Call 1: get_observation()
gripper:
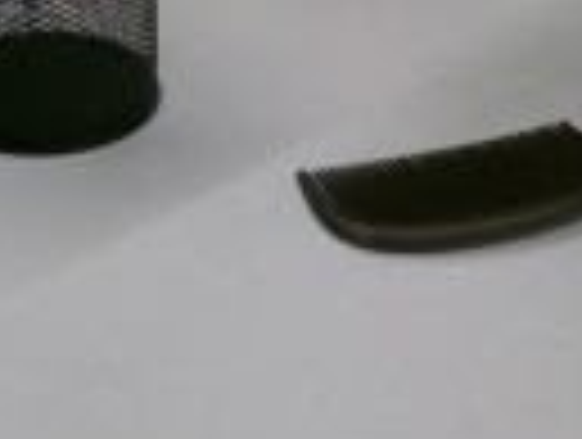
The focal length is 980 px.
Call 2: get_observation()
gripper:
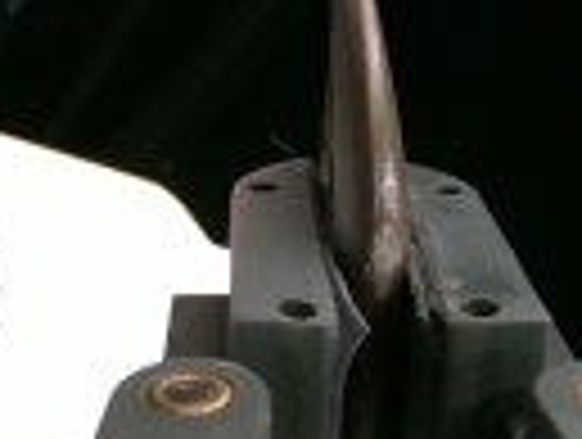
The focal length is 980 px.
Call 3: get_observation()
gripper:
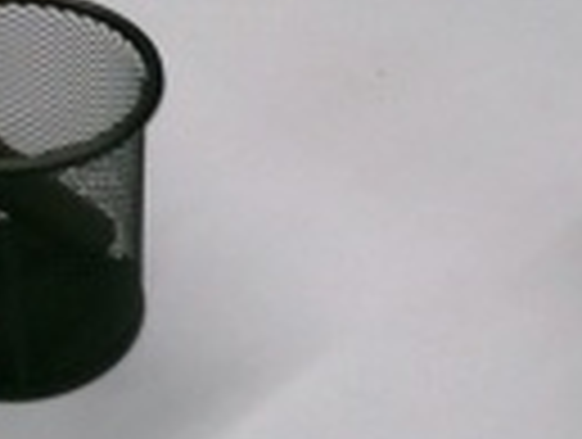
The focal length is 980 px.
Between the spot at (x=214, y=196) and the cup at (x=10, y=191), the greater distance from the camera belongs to the spot at (x=214, y=196).
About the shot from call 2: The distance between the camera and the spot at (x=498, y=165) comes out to 130.3 cm.
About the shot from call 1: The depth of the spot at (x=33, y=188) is 31.6 cm.
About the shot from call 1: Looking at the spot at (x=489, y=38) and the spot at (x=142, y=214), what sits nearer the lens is the spot at (x=142, y=214).
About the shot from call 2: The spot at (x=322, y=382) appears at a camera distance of 8.3 cm.
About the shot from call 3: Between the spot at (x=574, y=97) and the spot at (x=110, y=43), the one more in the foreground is the spot at (x=110, y=43).
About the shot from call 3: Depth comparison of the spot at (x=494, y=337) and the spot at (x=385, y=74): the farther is the spot at (x=385, y=74).
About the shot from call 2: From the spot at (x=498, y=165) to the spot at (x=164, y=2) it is 55.2 cm.
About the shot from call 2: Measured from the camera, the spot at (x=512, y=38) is 131.4 cm away.
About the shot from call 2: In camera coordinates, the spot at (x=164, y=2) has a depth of 147.0 cm.
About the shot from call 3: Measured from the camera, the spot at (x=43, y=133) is 33.1 cm away.
